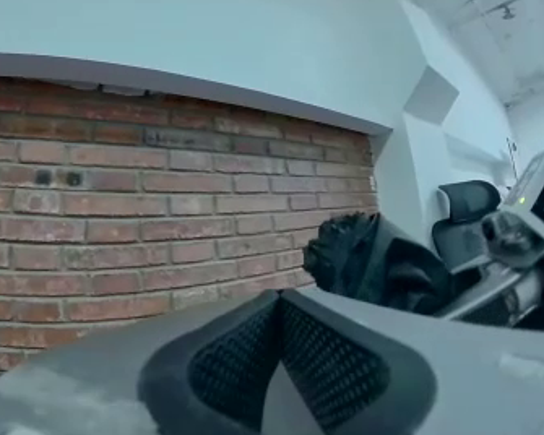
1. What's the distance between the spot at pixel (259,59) and the spot at pixel (181,322)? Measure in centimetres. Digits only.
65.1
2. what depth is the spot at pixel (286,36) at
Measure in centimetres. Digits only.
60.7
3. Is the spot at pixel (481,125) or the brick wall located at (70,180) the nearer one?
brick wall located at (70,180)
